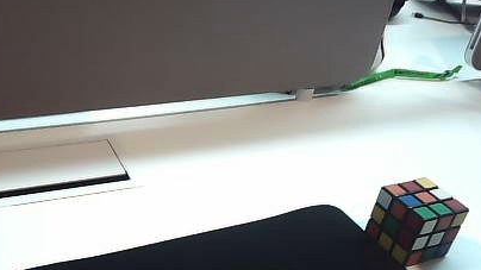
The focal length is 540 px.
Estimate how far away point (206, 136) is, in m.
0.69
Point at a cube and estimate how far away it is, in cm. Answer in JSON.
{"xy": [417, 220], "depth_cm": 48.8}
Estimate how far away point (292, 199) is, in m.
0.59
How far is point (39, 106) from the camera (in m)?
0.65
